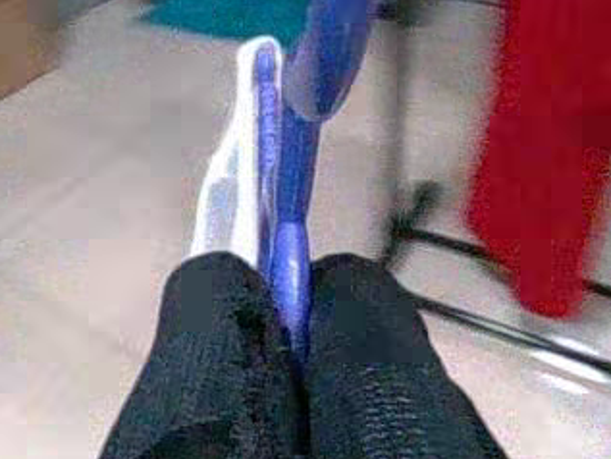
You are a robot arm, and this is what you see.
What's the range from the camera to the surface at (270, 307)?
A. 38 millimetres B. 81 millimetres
B.
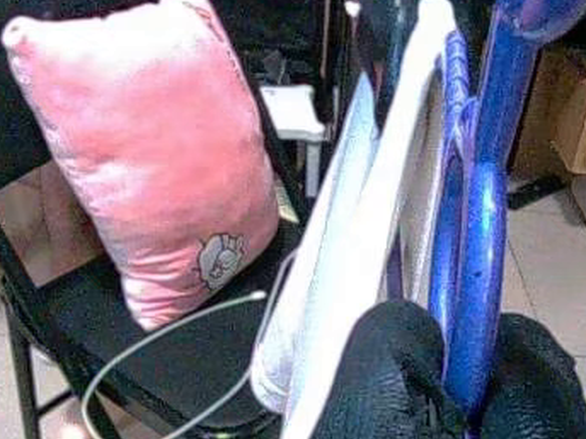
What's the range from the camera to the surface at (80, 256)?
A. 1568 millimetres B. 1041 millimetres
B.
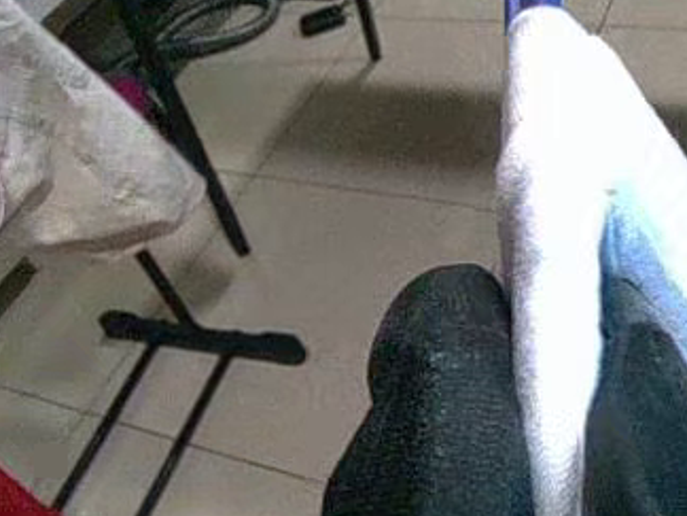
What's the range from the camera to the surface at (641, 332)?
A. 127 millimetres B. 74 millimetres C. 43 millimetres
B.
